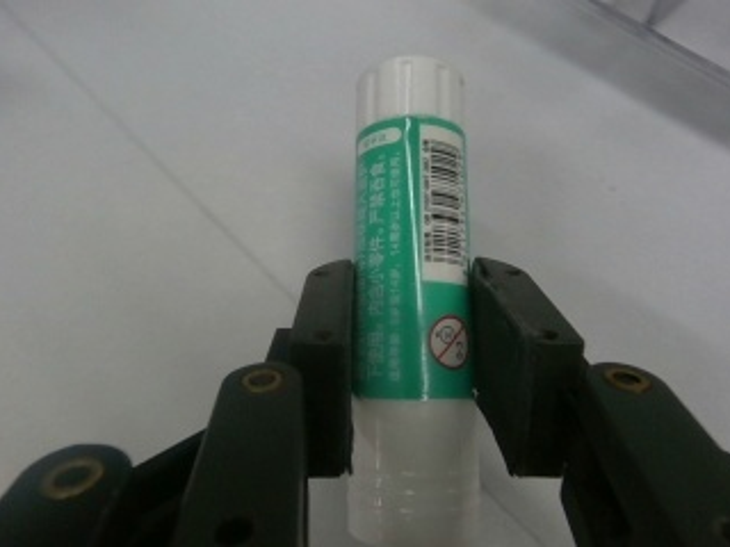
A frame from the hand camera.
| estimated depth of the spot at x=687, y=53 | 0.152 meters. |
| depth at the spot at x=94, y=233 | 0.166 meters. |
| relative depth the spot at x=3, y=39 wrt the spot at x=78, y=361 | 0.051 meters. |
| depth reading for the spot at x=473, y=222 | 0.146 meters. |
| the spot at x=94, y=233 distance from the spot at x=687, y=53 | 0.199 meters. |
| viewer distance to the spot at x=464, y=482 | 0.081 meters. |
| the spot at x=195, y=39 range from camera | 0.187 meters. |
